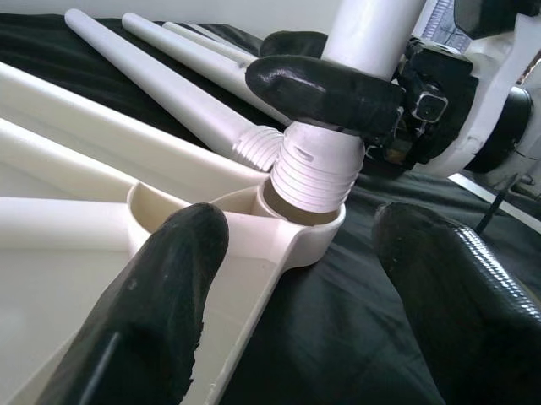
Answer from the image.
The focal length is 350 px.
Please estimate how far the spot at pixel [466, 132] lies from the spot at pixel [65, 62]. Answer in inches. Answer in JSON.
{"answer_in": 16.0}
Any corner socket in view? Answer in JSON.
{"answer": true}
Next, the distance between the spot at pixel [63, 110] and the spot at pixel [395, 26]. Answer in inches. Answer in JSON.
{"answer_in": 9.3}
